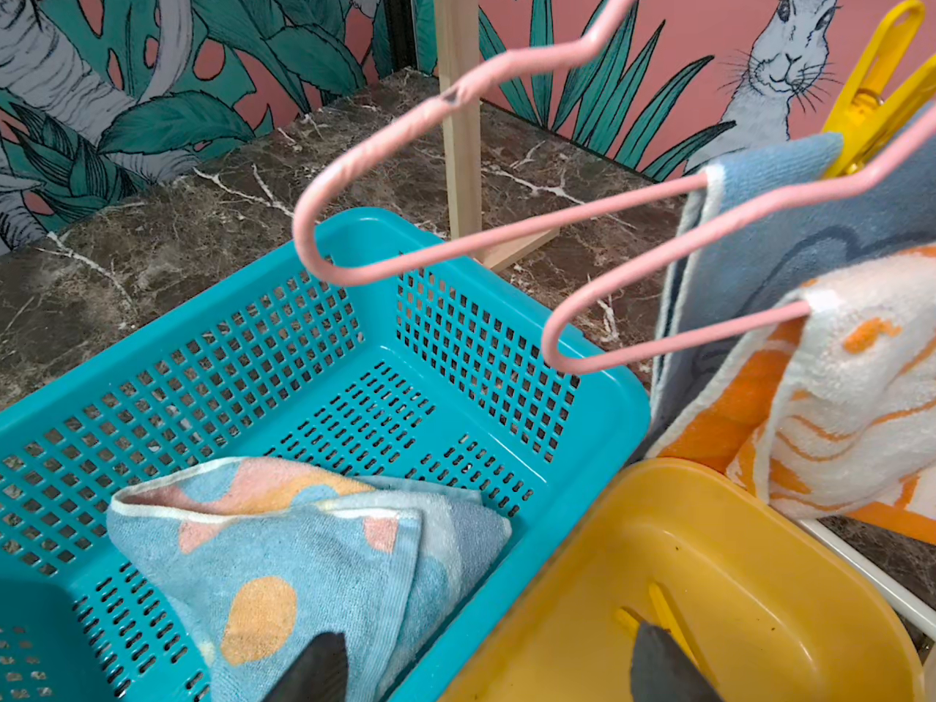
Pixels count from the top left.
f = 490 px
Relative to my fingertips, how far to the side is the cream towel at (935, 410)? No need to be exact. Write numbers in words.
one hundred seventy-three millimetres to the right
Robot self-check: advance 40 millimetres in gripper direction; still short of the cream towel at (935, 410)?
yes
